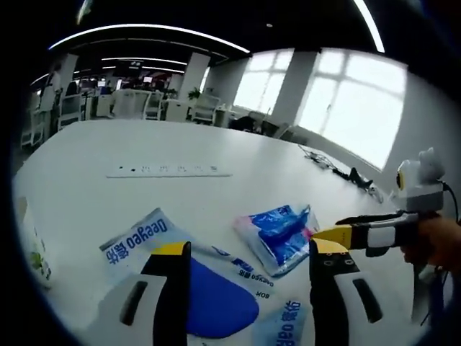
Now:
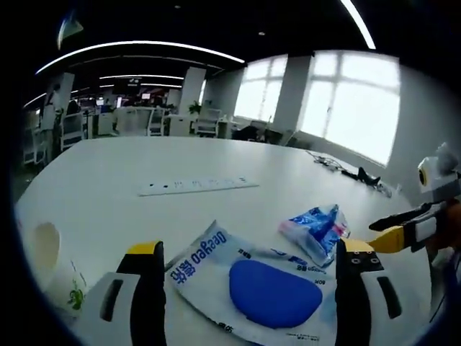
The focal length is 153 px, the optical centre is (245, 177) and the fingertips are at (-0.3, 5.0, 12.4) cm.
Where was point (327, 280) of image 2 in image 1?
[272, 293]
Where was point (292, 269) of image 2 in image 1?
[231, 274]
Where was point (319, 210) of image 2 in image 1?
[290, 209]
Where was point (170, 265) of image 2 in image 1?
[107, 245]
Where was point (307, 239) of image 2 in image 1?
[257, 242]
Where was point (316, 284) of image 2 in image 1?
[256, 297]
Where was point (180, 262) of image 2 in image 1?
[116, 243]
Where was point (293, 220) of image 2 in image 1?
[251, 218]
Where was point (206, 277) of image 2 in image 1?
[136, 262]
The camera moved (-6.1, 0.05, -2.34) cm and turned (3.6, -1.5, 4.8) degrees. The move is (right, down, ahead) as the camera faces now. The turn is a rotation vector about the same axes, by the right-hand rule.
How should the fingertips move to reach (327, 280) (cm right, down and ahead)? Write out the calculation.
In image 1: (272, 293)
Lens distortion: too large to triangulate
Depth ≈ 14.4 cm
Right of the camera ≈ 10.6 cm
Down from the camera ≈ 13.2 cm
Offset = (right, down, depth) − fingertips = (10.6, 13.2, 14.4) − (-0.3, 5.0, 12.4) = (10.9, 8.2, 2.0) cm
If I closed now, would that point be between the fingertips? no
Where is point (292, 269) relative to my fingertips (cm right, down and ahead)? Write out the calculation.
In image 1: (231, 274)
Lens distortion: too large to triangulate
Depth ≈ 16.0 cm
Right of the camera ≈ 5.8 cm
Down from the camera ≈ 11.5 cm
Offset = (right, down, depth) − fingertips = (5.8, 11.5, 16.0) − (-0.3, 5.0, 12.4) = (6.1, 6.5, 3.6) cm
If I closed now, would that point be between the fingertips? no
